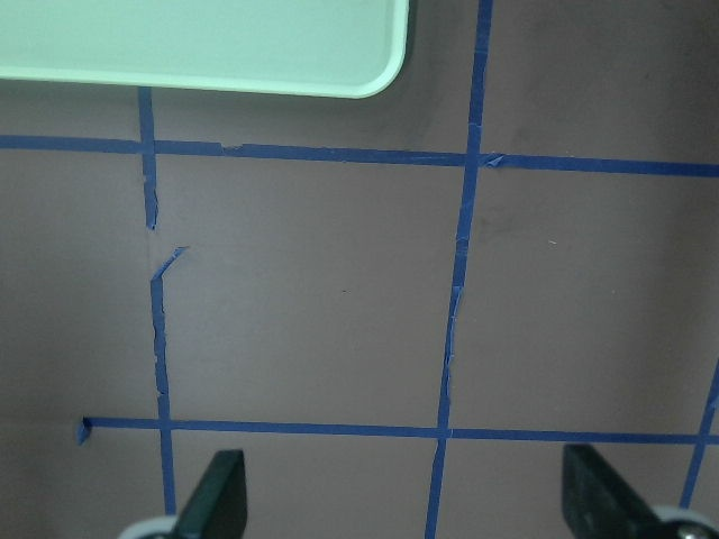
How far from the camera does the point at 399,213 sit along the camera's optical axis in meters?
0.41

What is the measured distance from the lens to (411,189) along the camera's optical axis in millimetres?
405

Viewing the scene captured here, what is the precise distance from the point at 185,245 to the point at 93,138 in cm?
10.2

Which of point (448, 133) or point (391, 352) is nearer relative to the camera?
point (448, 133)

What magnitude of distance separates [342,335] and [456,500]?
201 mm

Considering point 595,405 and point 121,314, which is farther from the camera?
point 595,405

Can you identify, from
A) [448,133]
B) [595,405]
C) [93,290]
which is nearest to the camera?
[448,133]

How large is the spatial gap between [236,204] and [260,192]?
2.1 centimetres

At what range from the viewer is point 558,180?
40.5 cm

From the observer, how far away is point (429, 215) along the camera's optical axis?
1.348ft

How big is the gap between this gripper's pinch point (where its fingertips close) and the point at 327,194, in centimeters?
27.3

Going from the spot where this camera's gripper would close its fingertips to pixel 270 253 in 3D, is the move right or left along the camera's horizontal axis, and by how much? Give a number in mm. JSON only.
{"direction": "left", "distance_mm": 85}

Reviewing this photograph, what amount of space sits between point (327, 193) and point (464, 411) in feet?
0.75

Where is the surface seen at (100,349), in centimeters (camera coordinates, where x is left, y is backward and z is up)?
(21.9, -43.8, -6.6)

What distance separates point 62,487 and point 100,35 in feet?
1.29

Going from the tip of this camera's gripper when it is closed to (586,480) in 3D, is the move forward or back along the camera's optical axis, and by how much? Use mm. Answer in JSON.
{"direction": "back", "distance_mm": 31}

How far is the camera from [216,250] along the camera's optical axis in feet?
1.36

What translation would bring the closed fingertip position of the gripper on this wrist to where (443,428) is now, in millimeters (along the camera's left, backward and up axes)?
(-62, -308, -83)

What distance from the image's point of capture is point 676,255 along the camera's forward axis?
0.42 m

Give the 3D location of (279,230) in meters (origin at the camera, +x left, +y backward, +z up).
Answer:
(0.064, -0.412, 0.032)

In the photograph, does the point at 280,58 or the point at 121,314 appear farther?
the point at 121,314

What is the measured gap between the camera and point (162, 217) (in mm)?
406

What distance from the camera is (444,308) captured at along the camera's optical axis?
0.43 meters

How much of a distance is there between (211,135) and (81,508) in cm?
36.9

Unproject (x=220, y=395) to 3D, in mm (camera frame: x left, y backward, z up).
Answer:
(122, -453, -108)

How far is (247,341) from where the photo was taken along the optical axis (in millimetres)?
439

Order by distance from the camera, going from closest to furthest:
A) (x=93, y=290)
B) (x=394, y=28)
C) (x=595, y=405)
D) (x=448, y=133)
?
(x=394, y=28) < (x=448, y=133) < (x=93, y=290) < (x=595, y=405)
